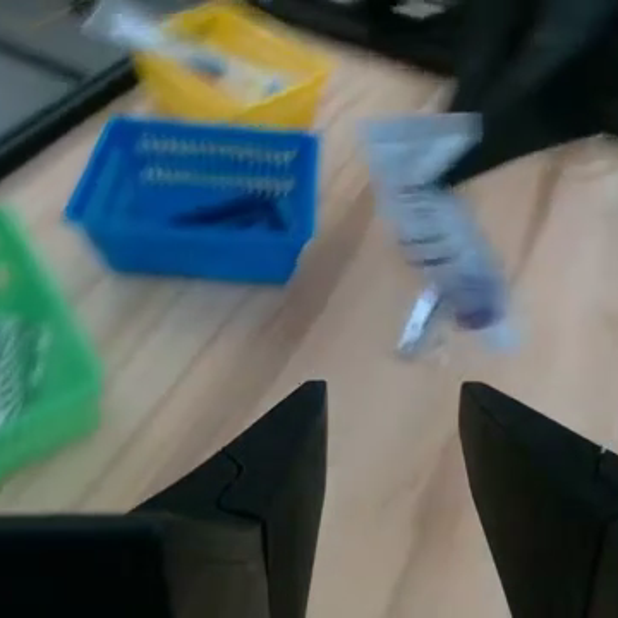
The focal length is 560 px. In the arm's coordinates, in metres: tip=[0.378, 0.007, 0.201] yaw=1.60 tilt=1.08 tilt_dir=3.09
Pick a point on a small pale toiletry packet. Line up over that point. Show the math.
Small pale toiletry packet: at (431, 232)
Going straight down, the gripper lands: below the image
Error right in the image ≈ 0.018 m
Error up in the image ≈ 0.074 m
Image right, in the arm's axes = (cos(yaw), sin(yaw)) = (cos(1.60), sin(1.60)) = (-0.029, 1.000)
Image up, in the arm's axes = (-sin(yaw), cos(yaw)) = (-1.000, -0.029)
Move = error right * image right + error up * image up = 0.018 * (-0.029, 1.000) + 0.074 * (-1.000, -0.029) = (-0.075, 0.016) m
Goal = tip + move = (0.378, 0.007) + (-0.075, 0.016) = (0.303, 0.023) m
Length of the move = sqrt((-0.075)^2 + 0.016^2) = 0.077 m
Lined up before moving (within 0.02 m)? 0.077 >= 0.02, so no
